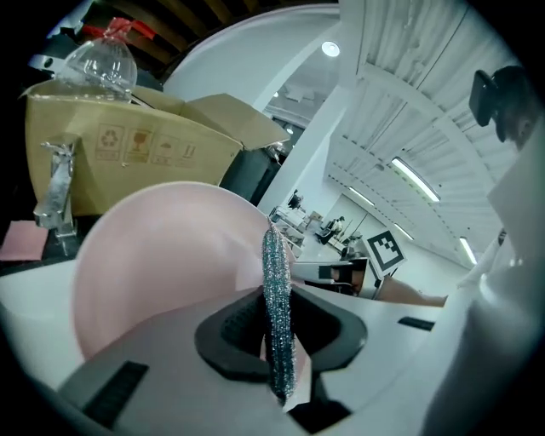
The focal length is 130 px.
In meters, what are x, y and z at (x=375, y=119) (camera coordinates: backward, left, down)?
(-1.443, -1.641, -1.641)

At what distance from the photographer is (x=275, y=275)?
0.09 meters

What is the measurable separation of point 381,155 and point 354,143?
0.65 m

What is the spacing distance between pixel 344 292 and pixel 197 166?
440 mm

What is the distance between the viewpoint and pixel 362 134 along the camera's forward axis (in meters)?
1.98

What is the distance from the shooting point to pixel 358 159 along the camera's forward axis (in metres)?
2.87

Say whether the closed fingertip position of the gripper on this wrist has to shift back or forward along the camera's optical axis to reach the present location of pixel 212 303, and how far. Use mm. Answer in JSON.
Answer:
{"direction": "back", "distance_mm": 42}

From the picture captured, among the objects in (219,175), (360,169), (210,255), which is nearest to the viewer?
(210,255)

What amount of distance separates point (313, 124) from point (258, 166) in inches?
33.93

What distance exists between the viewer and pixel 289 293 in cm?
8.6

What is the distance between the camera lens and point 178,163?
0.26 m

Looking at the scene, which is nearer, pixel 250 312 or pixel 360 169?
pixel 250 312

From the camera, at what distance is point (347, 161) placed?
3291 mm

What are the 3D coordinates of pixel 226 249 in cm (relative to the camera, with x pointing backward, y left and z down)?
(-15.2, 5.9, 3.7)

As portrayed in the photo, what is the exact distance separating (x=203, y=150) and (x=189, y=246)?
297mm

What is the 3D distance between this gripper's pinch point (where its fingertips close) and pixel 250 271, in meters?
0.07

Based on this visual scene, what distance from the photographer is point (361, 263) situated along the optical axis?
0.16 metres

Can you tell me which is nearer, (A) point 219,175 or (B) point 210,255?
(B) point 210,255

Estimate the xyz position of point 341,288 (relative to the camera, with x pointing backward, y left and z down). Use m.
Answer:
(-0.168, -0.102, 0.103)

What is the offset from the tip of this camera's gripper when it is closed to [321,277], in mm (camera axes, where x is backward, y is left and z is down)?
(-63, -61, 30)

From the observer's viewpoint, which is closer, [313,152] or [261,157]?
[261,157]

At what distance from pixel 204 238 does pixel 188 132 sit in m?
0.27

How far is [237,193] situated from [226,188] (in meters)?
0.11

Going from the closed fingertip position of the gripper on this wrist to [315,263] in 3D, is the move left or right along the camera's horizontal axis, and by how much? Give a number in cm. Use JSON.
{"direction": "right", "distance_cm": 5.4}

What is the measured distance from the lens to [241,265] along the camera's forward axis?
163mm

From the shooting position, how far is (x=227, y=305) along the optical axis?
0.07 meters

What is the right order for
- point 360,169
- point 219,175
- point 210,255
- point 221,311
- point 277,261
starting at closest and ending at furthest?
point 221,311 < point 277,261 < point 210,255 < point 219,175 < point 360,169
